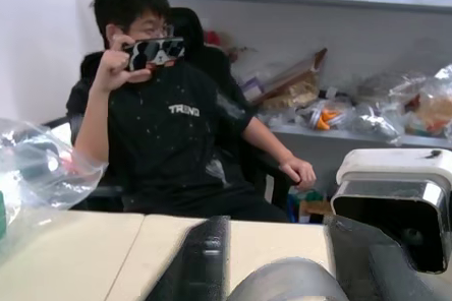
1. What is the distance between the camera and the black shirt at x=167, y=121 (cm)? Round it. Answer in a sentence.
Along the camera's viewing axis, the black shirt at x=167, y=121 is 101 cm out.
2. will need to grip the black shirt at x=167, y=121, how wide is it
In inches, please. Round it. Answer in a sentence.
The black shirt at x=167, y=121 is roughly 14 in across.
